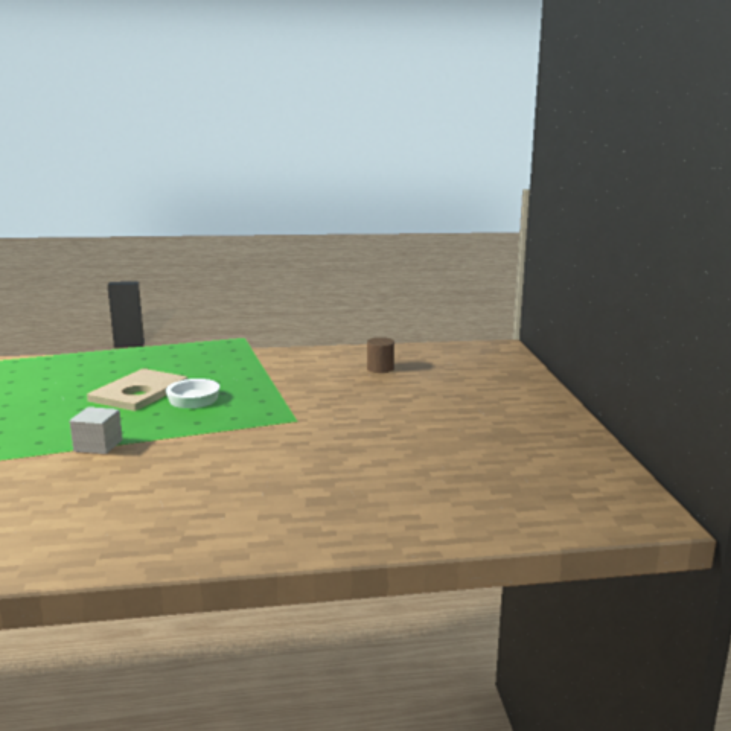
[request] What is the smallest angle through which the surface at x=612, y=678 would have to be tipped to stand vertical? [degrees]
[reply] 0
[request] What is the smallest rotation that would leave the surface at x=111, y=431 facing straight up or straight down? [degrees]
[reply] 90
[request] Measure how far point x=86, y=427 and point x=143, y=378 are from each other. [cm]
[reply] 19
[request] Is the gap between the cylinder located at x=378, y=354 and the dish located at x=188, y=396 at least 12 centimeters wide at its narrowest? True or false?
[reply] True.
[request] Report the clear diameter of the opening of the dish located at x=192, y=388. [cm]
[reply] 5
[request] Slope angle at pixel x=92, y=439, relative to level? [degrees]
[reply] 90
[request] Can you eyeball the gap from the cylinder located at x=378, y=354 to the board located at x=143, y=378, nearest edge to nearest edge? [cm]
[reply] 22
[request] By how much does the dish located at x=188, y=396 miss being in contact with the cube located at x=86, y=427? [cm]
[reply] 9
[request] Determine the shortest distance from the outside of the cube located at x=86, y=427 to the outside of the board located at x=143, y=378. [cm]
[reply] 7
